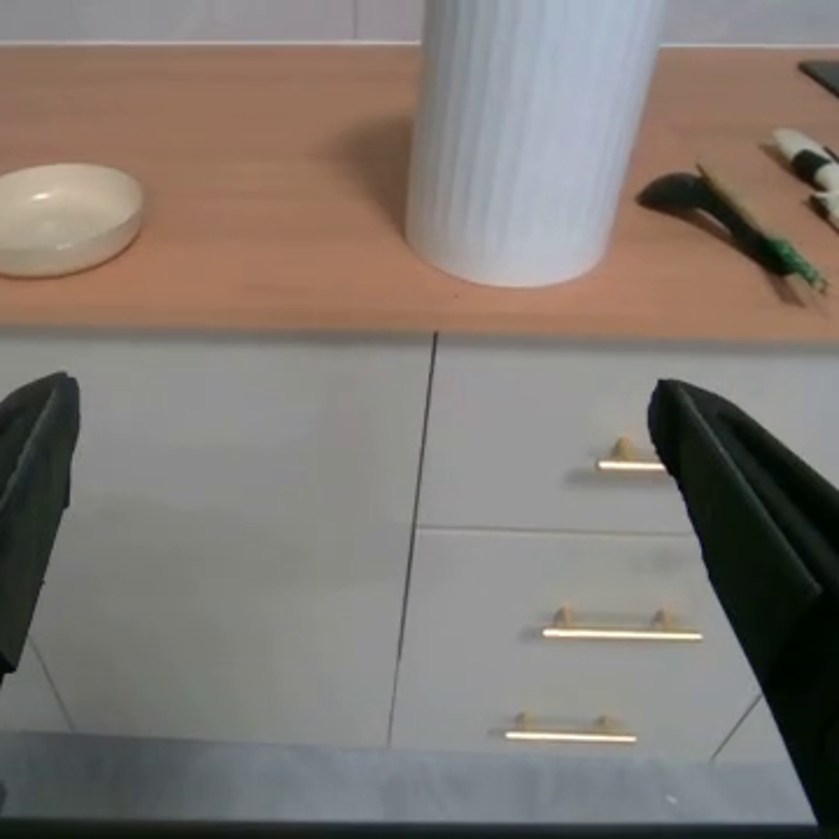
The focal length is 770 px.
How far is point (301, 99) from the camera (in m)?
0.749
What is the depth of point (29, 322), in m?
0.485
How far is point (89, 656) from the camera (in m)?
0.847
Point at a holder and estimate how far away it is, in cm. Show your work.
Position in the image: (532, 129)
Edge pixels: (413, 129), (633, 148)
Apparent size = sqrt((633 - 413)^2 + (148 - 129)^2) = 221 px
Actual size ≈ 13.2 cm
Distance from the camera = focal length * actual size / apparent size = 770 * 13.2 / 221 = 46.0 cm
